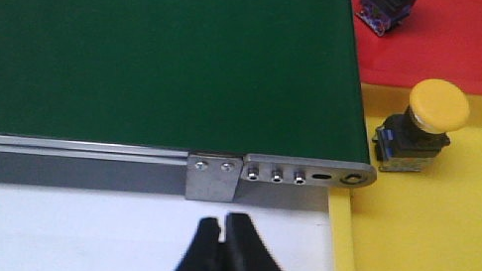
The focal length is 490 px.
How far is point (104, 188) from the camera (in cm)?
33.7
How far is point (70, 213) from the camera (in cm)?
32.7
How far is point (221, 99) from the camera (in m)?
0.302
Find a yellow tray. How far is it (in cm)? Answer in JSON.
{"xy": [439, 250], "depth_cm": 33.7}
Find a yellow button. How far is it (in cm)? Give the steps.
Location: (439, 104)
Edges: (412, 110), (466, 99)
Size in the image = √((466 − 412)² + (110 − 99)²) = 55 px
True size ≈ 3.6 cm
Depth = focal length × true size / size in the image = 490 × 3.6 / 55 = 32.1 cm
